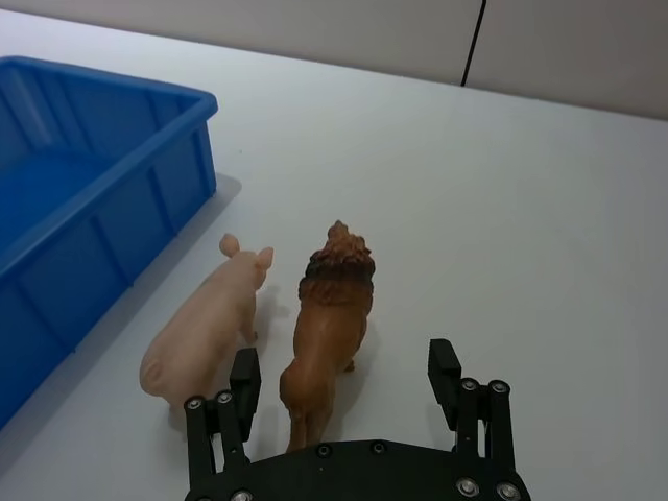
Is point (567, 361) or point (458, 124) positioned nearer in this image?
point (567, 361)

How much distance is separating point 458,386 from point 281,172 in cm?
23.4

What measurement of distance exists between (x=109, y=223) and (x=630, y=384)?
28.4 centimetres

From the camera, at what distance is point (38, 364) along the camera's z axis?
0.192 meters

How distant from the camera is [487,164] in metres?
0.357

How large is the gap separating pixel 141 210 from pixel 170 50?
37.3 cm

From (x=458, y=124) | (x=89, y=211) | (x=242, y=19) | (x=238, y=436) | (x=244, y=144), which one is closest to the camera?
(x=238, y=436)

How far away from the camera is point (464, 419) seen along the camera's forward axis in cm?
14.0

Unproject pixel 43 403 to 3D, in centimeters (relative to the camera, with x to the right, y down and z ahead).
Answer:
(-13.6, 7.2, 19.2)

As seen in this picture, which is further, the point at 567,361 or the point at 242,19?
the point at 242,19

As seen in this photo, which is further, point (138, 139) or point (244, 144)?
point (244, 144)

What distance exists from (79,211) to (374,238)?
175mm

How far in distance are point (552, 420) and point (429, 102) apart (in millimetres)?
340

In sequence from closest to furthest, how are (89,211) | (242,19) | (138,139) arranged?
(89,211) → (138,139) → (242,19)

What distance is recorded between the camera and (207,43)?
542 mm

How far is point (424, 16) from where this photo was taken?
44.5 centimetres

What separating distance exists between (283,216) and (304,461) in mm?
208

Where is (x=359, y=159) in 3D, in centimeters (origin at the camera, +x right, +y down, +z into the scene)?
(2.4, -7.9, 35.5)

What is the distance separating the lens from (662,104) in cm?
43.3

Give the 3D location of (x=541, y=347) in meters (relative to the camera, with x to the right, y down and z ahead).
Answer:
(0.117, 0.054, 0.228)

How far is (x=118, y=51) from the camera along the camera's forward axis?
502 millimetres

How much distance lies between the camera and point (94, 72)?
0.294m

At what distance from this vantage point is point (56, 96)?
1.005 feet
